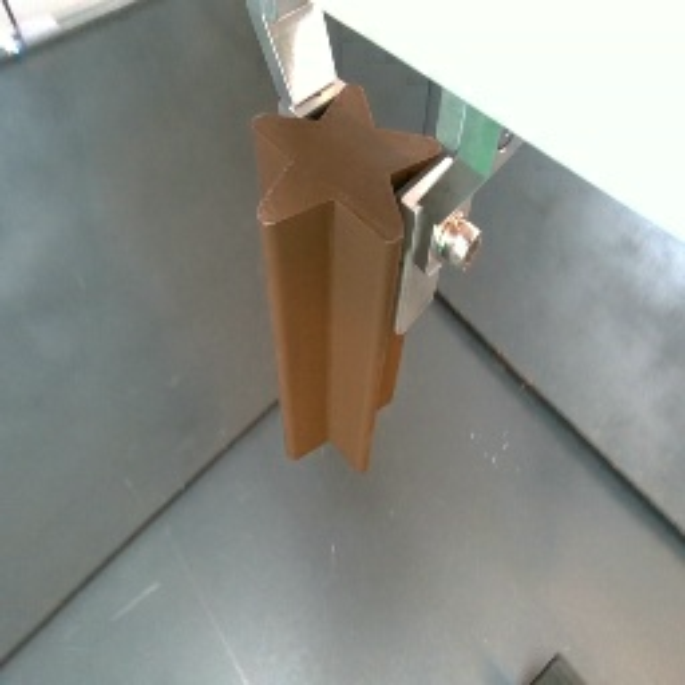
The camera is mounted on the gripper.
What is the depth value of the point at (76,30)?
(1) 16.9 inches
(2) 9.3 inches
2
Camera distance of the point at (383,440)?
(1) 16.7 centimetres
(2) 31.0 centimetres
2
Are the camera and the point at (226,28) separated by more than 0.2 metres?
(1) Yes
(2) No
1
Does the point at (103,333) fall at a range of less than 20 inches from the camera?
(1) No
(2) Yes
2
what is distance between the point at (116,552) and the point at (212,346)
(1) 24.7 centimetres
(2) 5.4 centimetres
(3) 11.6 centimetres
3
